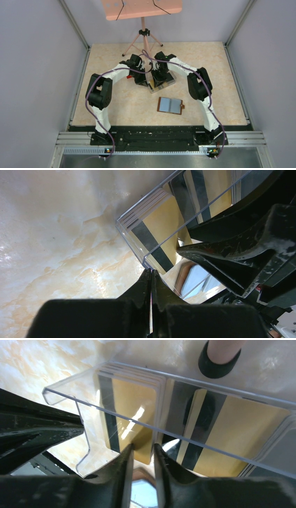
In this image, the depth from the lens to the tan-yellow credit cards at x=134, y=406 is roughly 0.115 meters.
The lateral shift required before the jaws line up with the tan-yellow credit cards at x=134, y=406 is 0.006 meters to the left.
